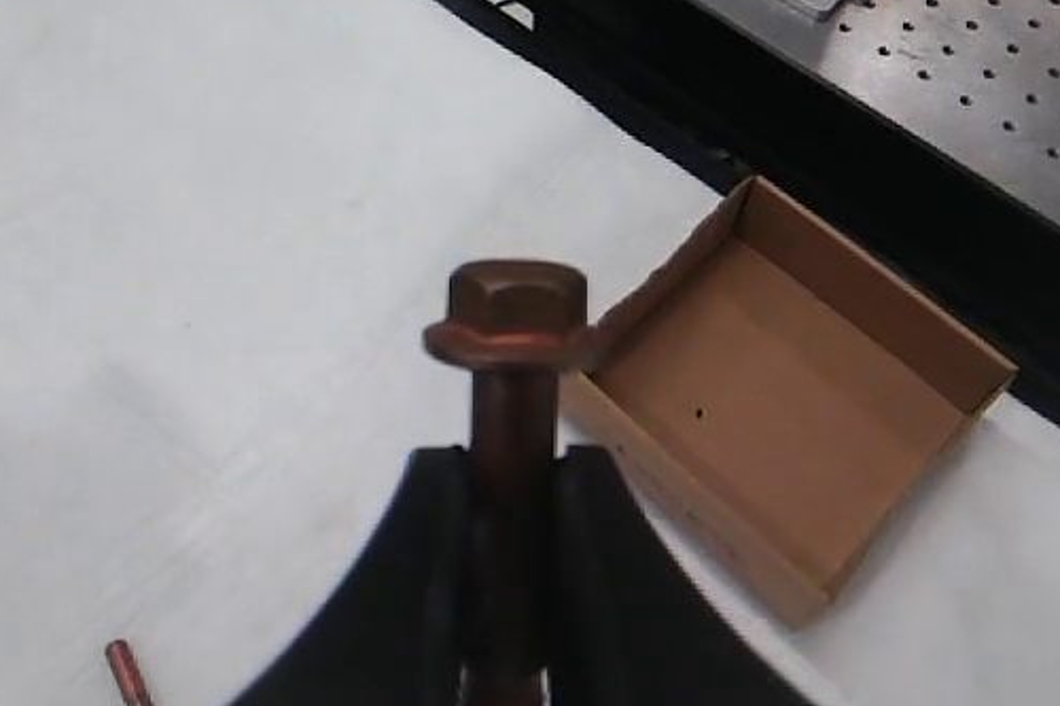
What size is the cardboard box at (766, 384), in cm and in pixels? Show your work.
Real size ≈ 15.4 cm
Edges: (644, 285), (903, 496)
Size in the image = √((903 − 644)² + (496 − 285)²) = 334 px
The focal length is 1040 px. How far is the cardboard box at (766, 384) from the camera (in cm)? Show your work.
Distance from the camera = focal length × real size ÷ size in the image = 1040 × 15.4 ÷ 334 = 48.0 cm
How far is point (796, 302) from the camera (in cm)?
53.9
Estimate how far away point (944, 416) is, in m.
0.508
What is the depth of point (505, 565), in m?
0.107
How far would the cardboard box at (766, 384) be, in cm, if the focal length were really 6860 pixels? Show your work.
Distance from the camera = focal length × real size ÷ size in the image = 6860 × 15.4 ÷ 334 = 316.3 cm
